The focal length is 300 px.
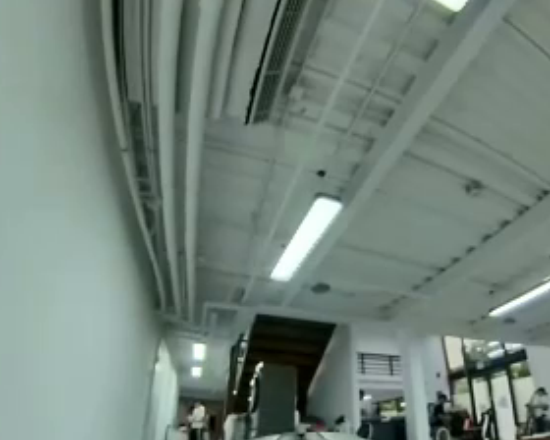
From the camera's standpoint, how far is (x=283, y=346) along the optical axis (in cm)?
367.8

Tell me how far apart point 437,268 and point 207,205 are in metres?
2.403

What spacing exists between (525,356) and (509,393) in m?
0.663

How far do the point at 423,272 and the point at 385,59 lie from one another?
2281 mm

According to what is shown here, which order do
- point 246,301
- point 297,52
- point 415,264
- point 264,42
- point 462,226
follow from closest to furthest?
point 264,42 → point 297,52 → point 462,226 → point 415,264 → point 246,301

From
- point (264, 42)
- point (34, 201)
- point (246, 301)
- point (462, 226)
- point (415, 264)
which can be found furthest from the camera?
point (246, 301)

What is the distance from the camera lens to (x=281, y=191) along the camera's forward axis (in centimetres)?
226.8

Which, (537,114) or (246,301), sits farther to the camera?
(246,301)

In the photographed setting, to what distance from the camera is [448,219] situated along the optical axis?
233.3cm

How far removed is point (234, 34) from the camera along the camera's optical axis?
124.0 cm

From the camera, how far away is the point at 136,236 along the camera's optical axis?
233.9 cm

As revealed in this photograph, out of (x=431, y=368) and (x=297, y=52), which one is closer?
(x=297, y=52)

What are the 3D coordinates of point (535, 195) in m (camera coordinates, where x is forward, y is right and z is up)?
(2.006, 2.129, 0.312)

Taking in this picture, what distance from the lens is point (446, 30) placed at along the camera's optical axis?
131.4 cm

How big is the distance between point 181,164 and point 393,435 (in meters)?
3.395

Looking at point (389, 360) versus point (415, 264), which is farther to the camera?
point (389, 360)

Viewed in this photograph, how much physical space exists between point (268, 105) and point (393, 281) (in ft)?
8.040

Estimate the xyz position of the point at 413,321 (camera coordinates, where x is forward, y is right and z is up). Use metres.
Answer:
(3.540, 1.860, -1.296)

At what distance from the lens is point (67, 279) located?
4.035ft

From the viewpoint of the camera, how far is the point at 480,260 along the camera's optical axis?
8.207 feet

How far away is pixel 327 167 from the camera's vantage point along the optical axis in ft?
6.835

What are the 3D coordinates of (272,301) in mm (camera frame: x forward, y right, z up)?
(3406, -39, -960)

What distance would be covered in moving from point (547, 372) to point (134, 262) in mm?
5963
